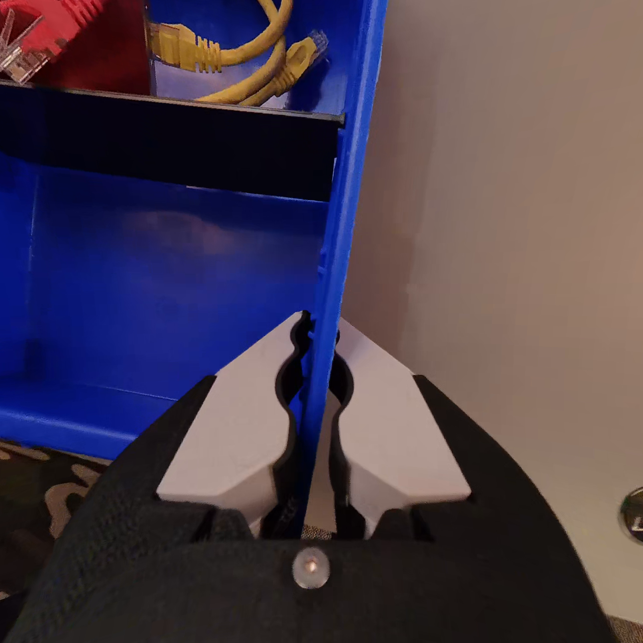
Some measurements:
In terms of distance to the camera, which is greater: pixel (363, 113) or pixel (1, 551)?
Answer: Pixel (1, 551)
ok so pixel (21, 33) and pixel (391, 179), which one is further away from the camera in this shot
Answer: Pixel (391, 179)
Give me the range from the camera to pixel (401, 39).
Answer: 0.19 m
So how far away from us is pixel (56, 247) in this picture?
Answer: 0.20 m
